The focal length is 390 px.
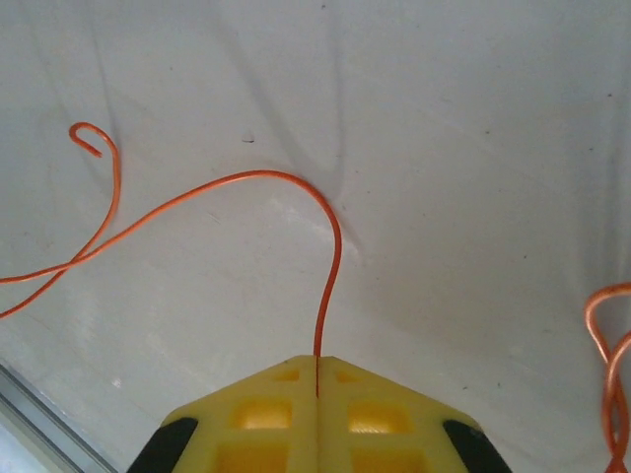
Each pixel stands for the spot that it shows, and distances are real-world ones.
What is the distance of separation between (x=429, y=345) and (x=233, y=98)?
85 mm

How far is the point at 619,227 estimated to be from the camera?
7.6cm

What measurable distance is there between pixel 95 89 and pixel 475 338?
5.50 inches

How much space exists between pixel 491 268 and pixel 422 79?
45 millimetres

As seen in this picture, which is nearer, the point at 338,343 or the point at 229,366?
the point at 338,343

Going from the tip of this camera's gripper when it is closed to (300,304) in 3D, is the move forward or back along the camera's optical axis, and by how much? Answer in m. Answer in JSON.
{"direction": "forward", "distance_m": 0.023}

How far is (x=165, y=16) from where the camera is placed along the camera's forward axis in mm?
108

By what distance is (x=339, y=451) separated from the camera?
5.6 cm

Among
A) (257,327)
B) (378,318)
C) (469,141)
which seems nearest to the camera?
(469,141)

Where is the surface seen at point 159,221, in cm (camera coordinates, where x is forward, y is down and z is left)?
(13.4, -0.5, 5.3)

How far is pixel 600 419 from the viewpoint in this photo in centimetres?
8.8

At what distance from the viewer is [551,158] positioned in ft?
0.254

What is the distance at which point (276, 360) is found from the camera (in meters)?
0.129

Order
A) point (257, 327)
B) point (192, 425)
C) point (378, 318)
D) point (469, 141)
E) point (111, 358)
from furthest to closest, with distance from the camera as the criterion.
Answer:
point (111, 358), point (257, 327), point (378, 318), point (469, 141), point (192, 425)

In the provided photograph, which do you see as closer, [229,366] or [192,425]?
[192,425]

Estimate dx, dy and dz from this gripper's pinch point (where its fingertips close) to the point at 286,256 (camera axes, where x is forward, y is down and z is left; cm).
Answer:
(2.0, -2.8, 0.9)

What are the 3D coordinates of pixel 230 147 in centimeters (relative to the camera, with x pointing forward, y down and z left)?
(11.1, -2.6, 2.4)

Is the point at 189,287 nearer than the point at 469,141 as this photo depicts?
No

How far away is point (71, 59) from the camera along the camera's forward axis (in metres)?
0.129

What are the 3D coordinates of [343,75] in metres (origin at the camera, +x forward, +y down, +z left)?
(0.091, -0.038, -0.007)

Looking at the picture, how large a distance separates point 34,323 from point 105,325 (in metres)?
0.062

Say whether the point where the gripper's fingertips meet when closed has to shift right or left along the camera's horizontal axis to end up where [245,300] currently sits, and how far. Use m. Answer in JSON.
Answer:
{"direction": "left", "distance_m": 0.024}

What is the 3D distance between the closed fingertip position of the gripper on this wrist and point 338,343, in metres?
0.022

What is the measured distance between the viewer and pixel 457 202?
0.289 ft

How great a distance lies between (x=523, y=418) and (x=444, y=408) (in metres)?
0.045

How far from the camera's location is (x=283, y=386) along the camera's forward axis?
75 millimetres

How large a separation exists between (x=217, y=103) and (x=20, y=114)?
99mm
